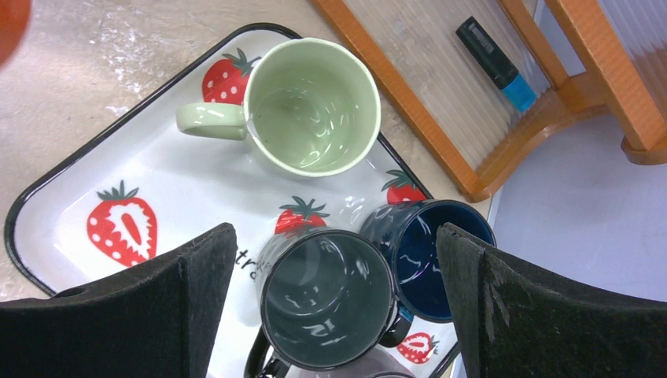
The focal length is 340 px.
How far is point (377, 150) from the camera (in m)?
0.311
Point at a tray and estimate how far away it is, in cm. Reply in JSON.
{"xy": [181, 190], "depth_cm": 26.8}
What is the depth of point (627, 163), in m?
0.301
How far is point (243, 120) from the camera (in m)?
0.206
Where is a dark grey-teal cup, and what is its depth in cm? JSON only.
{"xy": [329, 299], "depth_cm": 29.9}
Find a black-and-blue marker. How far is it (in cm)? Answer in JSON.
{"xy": [495, 53], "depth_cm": 32.6}
